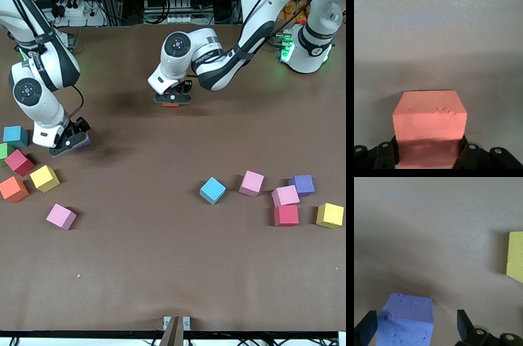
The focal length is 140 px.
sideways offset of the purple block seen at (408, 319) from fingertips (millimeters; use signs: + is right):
-9
